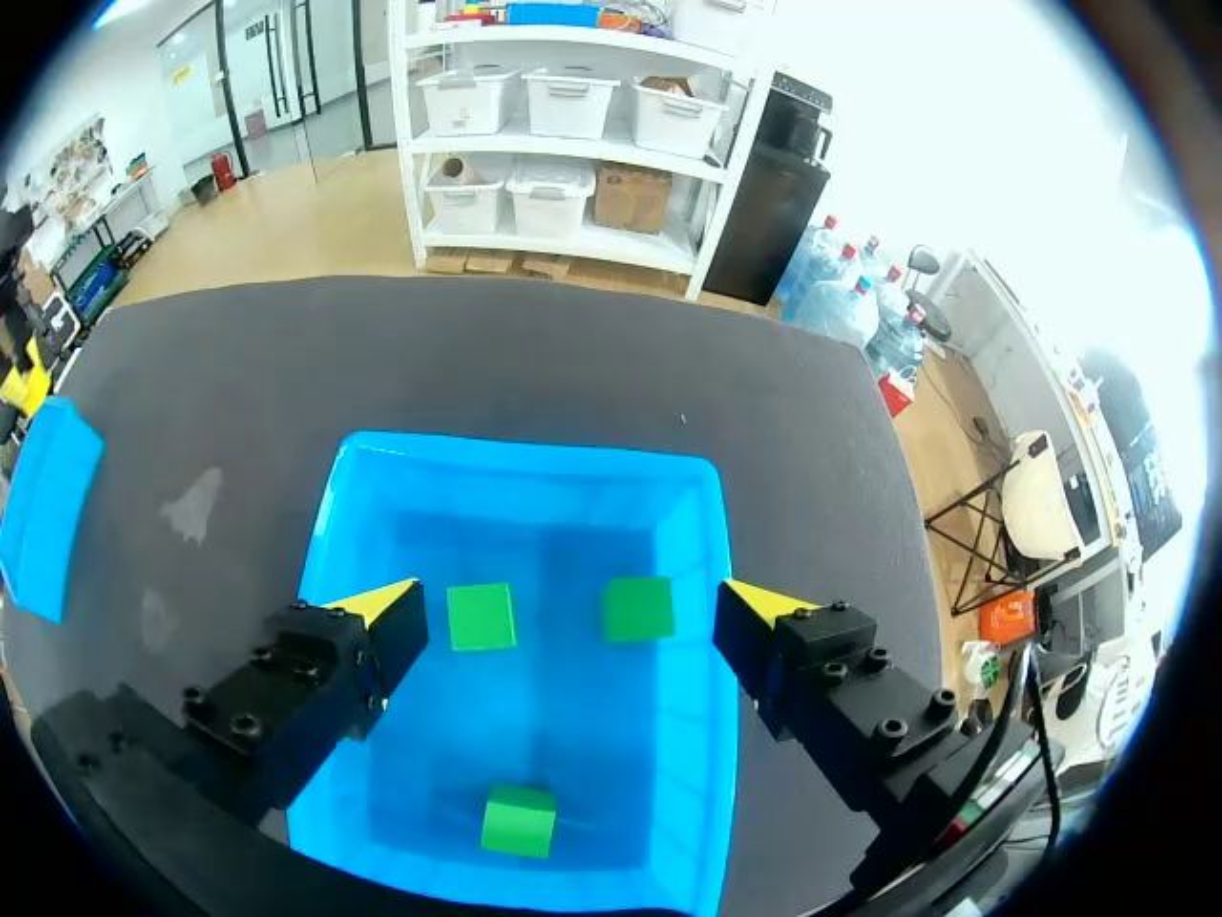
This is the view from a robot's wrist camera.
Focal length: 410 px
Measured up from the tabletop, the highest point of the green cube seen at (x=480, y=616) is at 39 mm.
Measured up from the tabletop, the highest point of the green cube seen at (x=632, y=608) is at 37 mm.
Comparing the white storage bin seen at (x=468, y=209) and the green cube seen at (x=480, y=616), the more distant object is the white storage bin.
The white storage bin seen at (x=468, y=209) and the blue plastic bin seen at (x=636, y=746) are 1493 mm apart.
